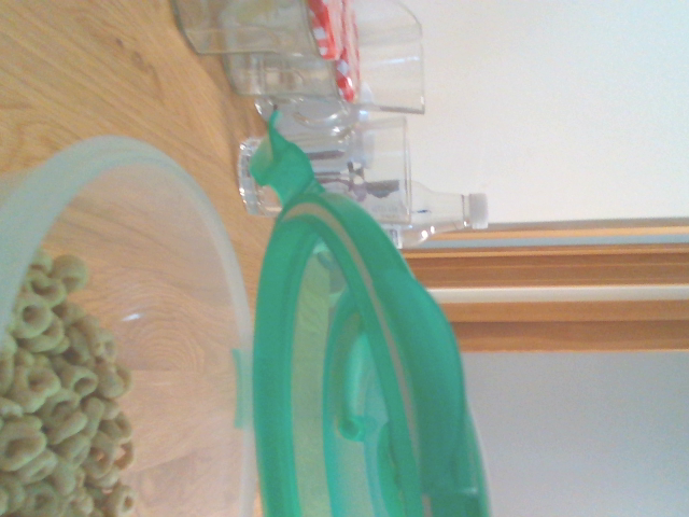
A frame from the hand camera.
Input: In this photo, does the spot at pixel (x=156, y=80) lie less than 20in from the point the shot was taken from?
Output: Yes
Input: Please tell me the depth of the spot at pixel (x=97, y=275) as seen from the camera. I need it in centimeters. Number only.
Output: 30.7
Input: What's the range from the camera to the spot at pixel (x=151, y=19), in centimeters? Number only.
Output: 38.0
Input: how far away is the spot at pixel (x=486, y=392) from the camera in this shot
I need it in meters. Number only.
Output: 2.249
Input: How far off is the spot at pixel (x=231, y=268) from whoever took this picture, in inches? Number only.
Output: 10.8
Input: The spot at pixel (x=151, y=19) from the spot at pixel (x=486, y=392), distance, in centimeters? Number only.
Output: 205.4
